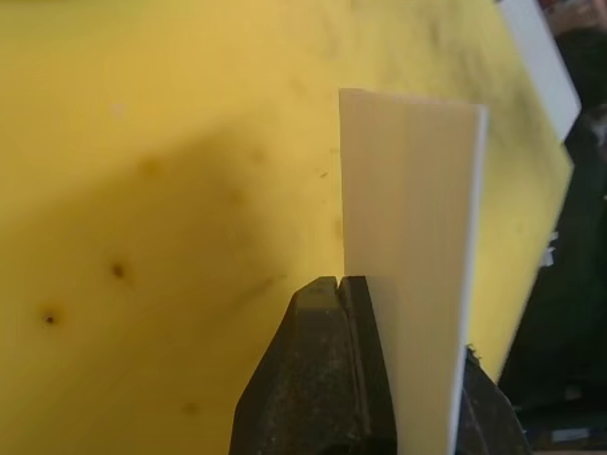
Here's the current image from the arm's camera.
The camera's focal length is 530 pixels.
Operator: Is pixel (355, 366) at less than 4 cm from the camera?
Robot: no
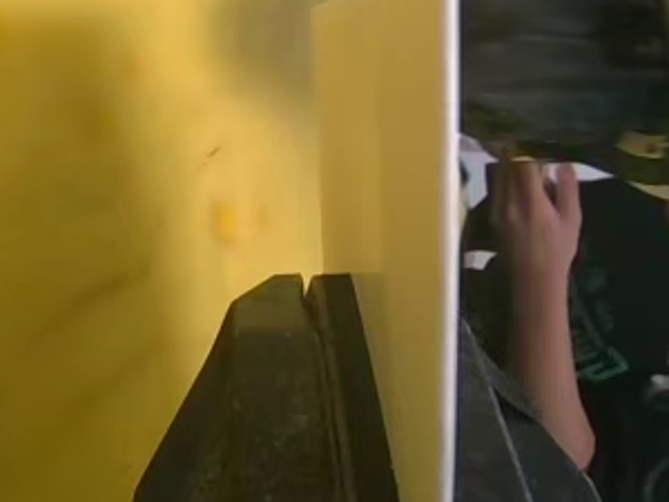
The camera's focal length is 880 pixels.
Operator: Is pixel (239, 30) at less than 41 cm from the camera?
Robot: yes
